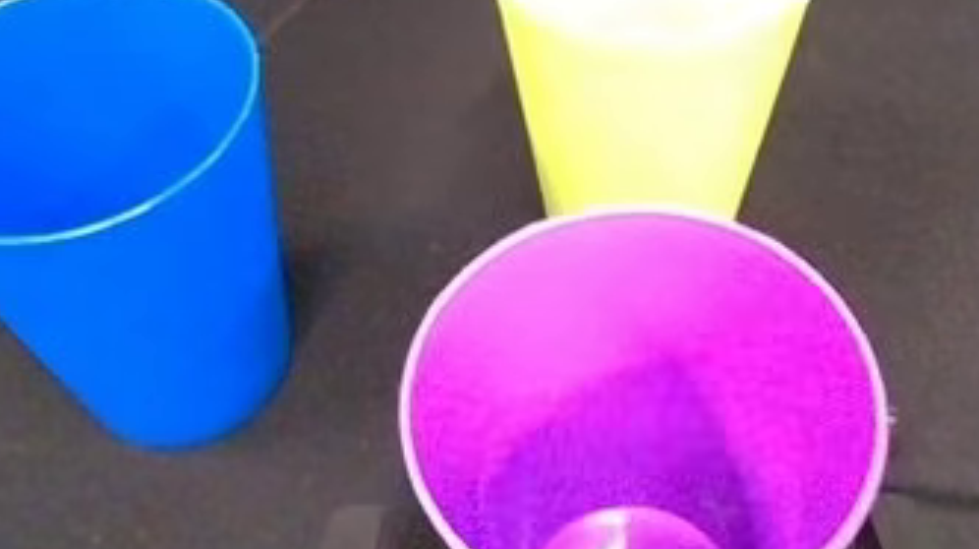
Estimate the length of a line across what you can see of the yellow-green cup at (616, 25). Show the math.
Physical size ≈ 5.3 cm
Edge pixels: (507, 24), (798, 29)
Apparent size = √((798 - 507)² + (29 - 24)²) = 291 px
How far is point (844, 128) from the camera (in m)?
0.298
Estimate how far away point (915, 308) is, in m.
0.260
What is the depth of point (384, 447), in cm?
24.0
